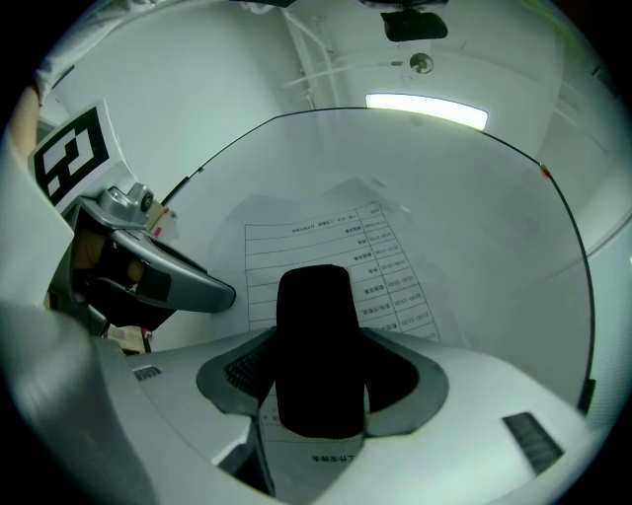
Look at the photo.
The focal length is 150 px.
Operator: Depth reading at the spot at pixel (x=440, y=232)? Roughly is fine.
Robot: 13 centimetres.
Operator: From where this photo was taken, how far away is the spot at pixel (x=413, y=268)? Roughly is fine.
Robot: 12 centimetres.
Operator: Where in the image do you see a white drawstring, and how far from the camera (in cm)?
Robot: No white drawstring in this image.
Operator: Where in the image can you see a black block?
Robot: (x=321, y=365)
